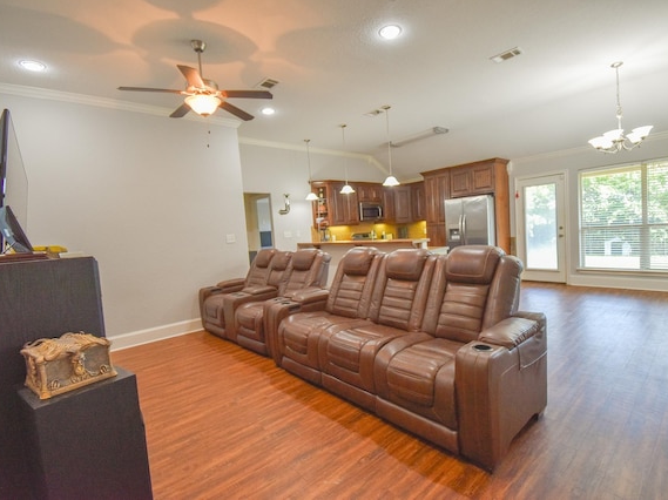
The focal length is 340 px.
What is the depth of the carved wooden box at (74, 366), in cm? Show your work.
Edges: (24, 382), (113, 363)
Real size ≈ 27.5 cm
Apparent size = √((113 − 24)² + (382 − 363)²) = 91 px
Distance from the camera = focal length × real size / apparent size = 340 × 27.5 / 91 = 102.7 cm
